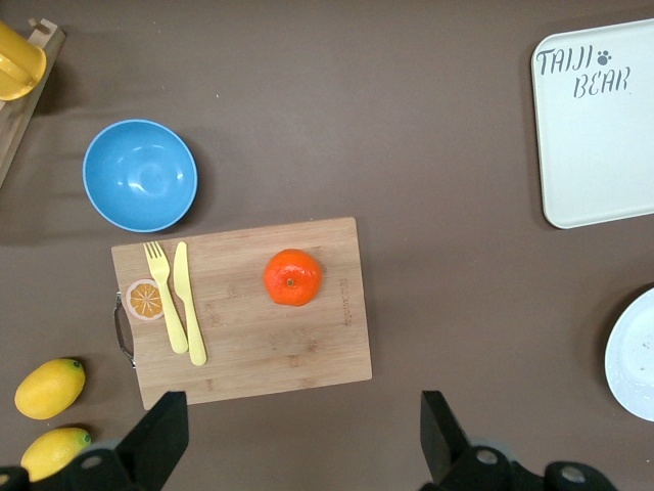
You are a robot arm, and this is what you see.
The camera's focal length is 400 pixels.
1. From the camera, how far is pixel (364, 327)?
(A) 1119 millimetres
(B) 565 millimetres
B
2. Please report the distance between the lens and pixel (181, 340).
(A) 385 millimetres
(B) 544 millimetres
B
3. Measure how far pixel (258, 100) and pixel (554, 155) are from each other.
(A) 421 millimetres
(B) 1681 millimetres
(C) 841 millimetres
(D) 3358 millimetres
A
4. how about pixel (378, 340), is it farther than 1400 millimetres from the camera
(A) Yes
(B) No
B
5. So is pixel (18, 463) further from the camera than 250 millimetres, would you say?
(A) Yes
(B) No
A
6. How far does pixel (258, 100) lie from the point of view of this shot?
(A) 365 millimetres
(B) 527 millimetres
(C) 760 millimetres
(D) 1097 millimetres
B
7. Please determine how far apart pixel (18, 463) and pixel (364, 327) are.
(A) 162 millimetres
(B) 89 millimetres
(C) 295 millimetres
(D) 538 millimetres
D
